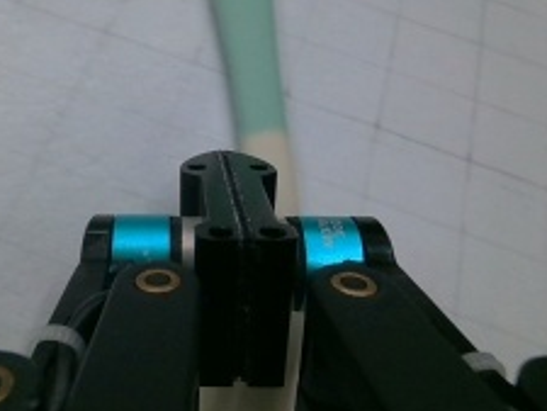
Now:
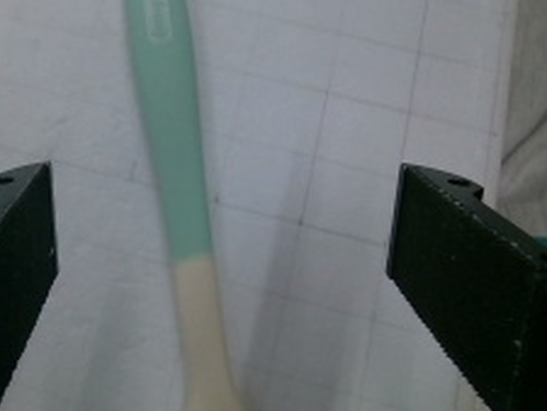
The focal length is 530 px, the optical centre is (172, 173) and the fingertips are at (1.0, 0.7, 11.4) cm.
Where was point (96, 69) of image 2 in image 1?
out of view
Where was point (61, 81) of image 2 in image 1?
out of view
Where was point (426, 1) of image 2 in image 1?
out of view
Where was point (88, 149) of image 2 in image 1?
[149, 29]
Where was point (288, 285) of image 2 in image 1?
[366, 184]
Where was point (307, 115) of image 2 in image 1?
[378, 32]
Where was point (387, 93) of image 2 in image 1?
[458, 25]
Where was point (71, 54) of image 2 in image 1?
out of view
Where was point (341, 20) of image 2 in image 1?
out of view
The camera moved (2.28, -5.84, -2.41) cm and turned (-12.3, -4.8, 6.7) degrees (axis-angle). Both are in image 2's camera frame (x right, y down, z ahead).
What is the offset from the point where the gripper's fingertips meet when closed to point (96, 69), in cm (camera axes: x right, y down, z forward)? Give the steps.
Same point in image 1: out of view, so can't triangulate
Depth by eye ≈ 15.6 cm
Right of the camera = (x - centre x) · depth / focal length = (96 - 172) · 15.6 / 530 = -2.2 cm
Down from the camera = (y - centre y) · depth / focal length = (69 - 173) · 15.6 / 530 = -3.1 cm
Offset = (right, down, depth) - fingertips = (-2.2, -3.1, 15.6) - (1.0, 0.7, 11.4) = (-3.2, -3.8, 4.2) cm
Between the fingers? no
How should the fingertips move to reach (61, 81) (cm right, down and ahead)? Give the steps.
Same point in image 1: out of view, so can't triangulate
Depth by eye ≈ 15.6 cm
Right of the camera = (x - centre x) · depth / focal length = (61 - 172) · 15.6 / 530 = -3.3 cm
Down from the camera = (y - centre y) · depth / focal length = (81 - 173) · 15.6 / 530 = -2.7 cm
Offset = (right, down, depth) - fingertips = (-3.3, -2.7, 15.6) - (1.0, 0.7, 11.4) = (-4.3, -3.4, 4.2) cm
Between the fingers? no
